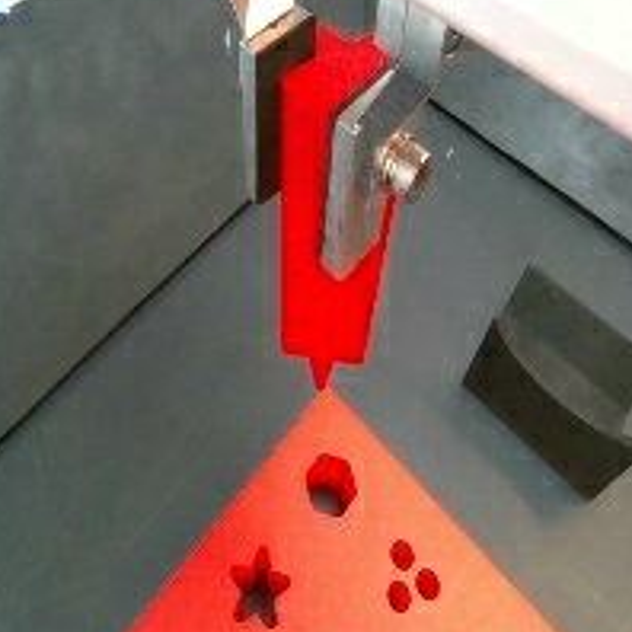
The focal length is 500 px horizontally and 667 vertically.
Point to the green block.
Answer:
Green block not visible
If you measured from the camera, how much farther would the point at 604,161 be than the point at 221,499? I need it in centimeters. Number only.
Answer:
14.7
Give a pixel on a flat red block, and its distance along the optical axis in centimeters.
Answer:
202,608, 30.2 centimeters
